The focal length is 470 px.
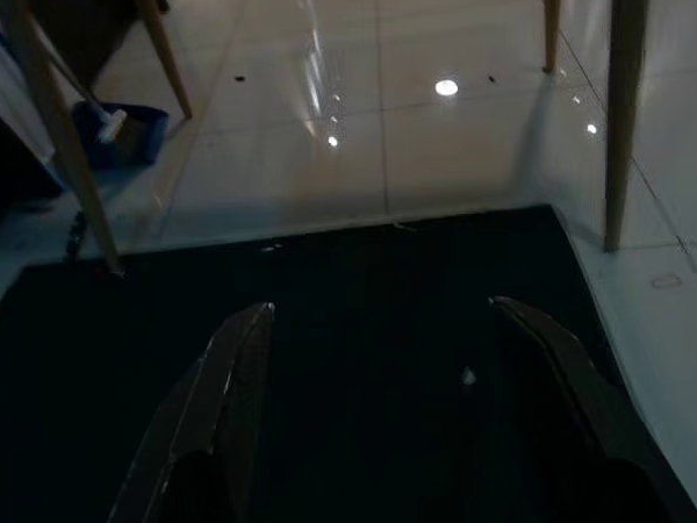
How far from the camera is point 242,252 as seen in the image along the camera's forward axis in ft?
3.477

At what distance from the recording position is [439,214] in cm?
103.2

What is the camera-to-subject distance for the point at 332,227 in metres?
1.064

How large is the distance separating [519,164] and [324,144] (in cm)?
48.9

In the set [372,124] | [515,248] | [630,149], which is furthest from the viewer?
[372,124]

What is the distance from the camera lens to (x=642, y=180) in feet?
3.279

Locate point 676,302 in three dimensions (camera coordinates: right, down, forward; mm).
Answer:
(566, 71, 830)

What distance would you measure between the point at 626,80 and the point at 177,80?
43.61 inches

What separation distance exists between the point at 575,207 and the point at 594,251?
0.115 meters

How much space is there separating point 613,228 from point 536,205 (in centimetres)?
16.9

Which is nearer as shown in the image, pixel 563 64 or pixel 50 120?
pixel 50 120

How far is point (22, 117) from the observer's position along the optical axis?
1205 mm

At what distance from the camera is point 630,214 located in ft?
3.126

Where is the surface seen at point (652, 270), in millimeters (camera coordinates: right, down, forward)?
(553, 16, 874)

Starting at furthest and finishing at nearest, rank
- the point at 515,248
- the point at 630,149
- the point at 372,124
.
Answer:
the point at 372,124, the point at 515,248, the point at 630,149

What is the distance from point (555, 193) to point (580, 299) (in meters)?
0.265

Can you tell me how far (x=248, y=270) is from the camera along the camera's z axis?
1.023m

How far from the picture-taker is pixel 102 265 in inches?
43.83

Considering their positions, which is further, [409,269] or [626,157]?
[409,269]

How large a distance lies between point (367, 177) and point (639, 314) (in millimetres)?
627

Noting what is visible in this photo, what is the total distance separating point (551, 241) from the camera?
940mm

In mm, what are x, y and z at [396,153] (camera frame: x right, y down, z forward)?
(120, -266, 1184)
